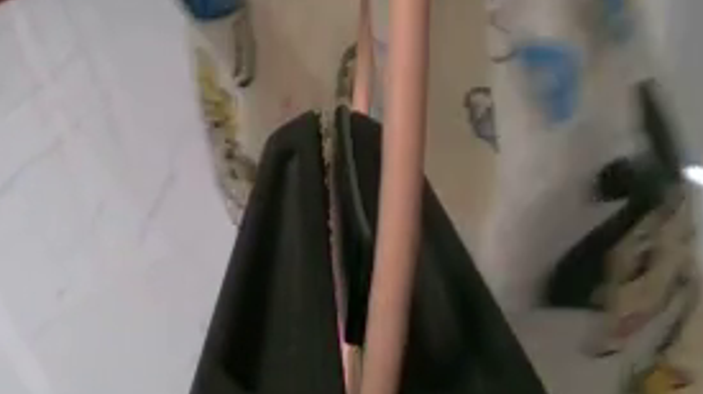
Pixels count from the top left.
I need the actual distance from point (678, 39) to point (131, 364), not the on-screen one. Answer in feet. A rough figure will do. Number only.
4
Which of these is closer to the viewer: point (159, 78) or point (75, 292)?
point (75, 292)
Which has more distance from the camera: point (3, 159) or point (21, 382)?
point (3, 159)
How far away from the viewer does point (131, 364) sit? Answer in feet. A rough figure will do. Number only.
5
Check: point (678, 39) nearer than 10 feet to camera? Answer yes or no.
Yes
distance from camera to point (172, 65)? Answer in feet. A rough figure will do. Number only.
7
How far is point (75, 292) from point (172, 65)? Answer in feet. A rough figure will do. Number only.
3
